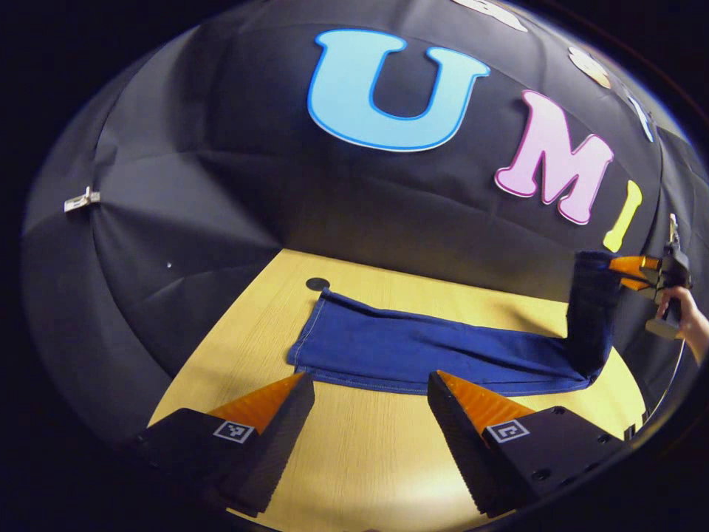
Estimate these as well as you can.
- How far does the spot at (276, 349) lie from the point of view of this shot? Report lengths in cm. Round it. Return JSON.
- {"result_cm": 33}
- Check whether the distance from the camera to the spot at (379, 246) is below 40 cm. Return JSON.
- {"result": false}
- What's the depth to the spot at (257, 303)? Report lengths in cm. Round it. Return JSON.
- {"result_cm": 42}
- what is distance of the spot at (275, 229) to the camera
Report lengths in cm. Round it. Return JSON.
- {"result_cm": 56}
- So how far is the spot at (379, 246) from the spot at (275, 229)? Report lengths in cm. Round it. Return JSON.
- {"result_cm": 27}
